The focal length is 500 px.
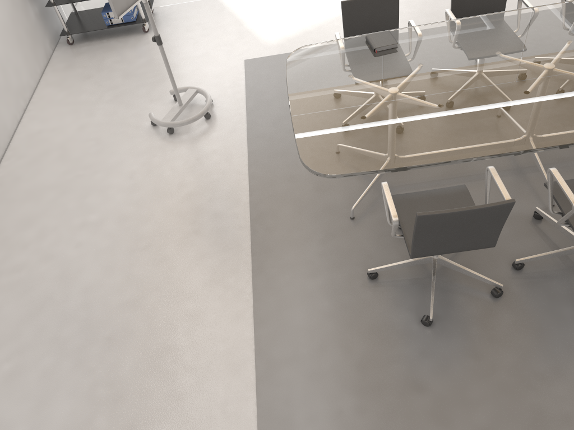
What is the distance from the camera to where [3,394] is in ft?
8.91

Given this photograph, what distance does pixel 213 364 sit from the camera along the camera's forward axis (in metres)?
2.67

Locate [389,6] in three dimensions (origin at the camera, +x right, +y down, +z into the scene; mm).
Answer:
(747, -1517, 3612)

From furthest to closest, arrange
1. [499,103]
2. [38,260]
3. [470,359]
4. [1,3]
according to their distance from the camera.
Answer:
1. [1,3]
2. [38,260]
3. [499,103]
4. [470,359]

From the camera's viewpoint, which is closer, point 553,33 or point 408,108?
point 408,108

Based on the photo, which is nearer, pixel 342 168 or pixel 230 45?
pixel 342 168

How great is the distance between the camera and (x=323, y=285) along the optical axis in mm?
2914

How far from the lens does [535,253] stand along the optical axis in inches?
113

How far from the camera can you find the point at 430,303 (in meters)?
2.65

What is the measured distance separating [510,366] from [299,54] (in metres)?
2.26

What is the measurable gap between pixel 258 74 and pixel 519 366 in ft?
10.7

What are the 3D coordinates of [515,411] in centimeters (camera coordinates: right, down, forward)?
(106, 91, 231)

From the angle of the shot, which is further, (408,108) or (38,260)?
(38,260)

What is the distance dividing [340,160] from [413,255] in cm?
60

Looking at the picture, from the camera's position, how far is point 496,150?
2.45 m

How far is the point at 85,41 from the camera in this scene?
18.0 ft

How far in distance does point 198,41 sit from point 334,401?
3.99 meters

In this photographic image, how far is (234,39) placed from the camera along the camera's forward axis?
507 centimetres

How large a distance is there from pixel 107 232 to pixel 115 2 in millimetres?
1537

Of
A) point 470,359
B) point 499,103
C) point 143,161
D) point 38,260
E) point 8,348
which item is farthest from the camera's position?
point 143,161

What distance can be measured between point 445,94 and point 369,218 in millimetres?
888

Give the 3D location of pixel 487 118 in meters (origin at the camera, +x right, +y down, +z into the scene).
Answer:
(1.06, -0.51, 2.62)

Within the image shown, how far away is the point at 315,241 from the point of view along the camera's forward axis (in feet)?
10.3
